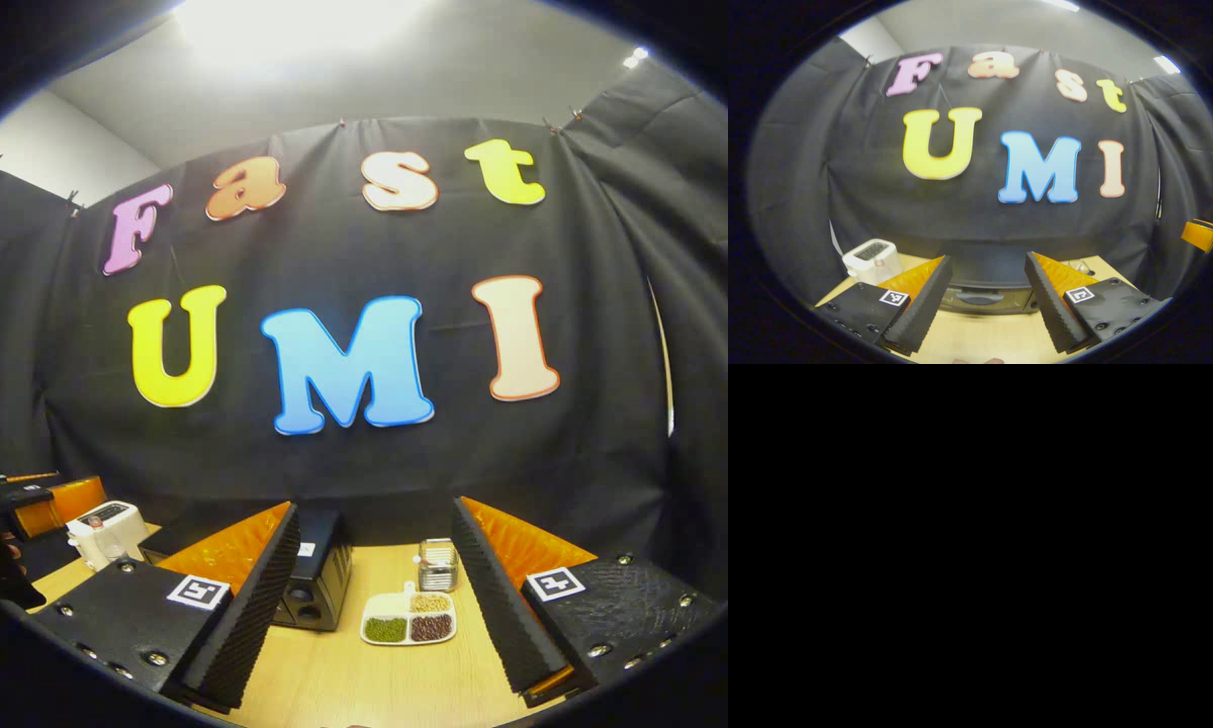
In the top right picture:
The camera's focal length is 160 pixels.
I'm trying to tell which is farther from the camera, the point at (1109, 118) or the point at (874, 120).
The point at (874, 120) sits farther back.
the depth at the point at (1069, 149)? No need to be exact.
0.48 meters or so.
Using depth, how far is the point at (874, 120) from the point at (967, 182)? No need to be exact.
0.53 meters or so.
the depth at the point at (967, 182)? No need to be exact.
About 0.55 meters.
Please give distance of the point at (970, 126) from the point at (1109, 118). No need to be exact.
0.58 meters
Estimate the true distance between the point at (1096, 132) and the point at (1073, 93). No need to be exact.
0.20 meters or so.
